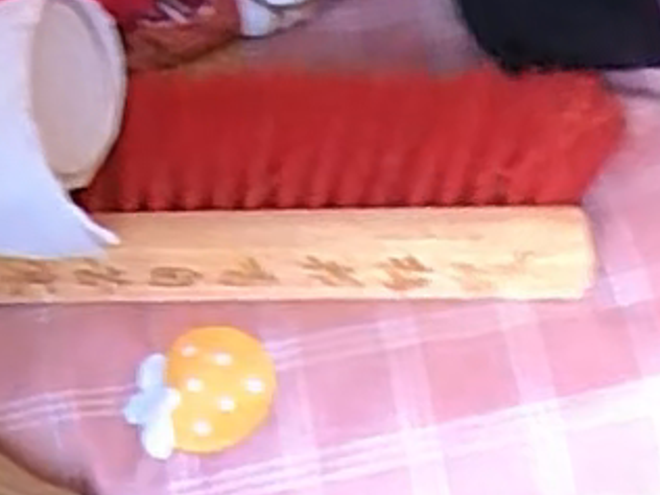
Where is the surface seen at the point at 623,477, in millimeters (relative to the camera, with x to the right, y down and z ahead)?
(94, 73, 430)

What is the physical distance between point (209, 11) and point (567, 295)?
18.4 cm

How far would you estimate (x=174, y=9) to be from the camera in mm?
512

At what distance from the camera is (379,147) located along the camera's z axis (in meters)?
0.472

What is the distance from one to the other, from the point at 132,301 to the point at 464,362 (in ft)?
0.386

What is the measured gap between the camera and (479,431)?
43.0 cm

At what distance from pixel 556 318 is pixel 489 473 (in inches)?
2.25

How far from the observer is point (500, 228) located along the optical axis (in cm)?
43.1

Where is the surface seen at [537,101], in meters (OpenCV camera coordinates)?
(0.072, -0.051, 0.456)

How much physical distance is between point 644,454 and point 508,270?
2.83 inches

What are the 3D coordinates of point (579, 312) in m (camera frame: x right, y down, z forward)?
(0.083, 0.021, 0.446)

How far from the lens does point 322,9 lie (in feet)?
1.759

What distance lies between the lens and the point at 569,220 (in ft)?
1.425

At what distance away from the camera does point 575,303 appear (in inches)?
17.58

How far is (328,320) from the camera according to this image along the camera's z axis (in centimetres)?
45.1

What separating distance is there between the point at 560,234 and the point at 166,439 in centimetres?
14.7

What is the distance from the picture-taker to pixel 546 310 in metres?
0.448
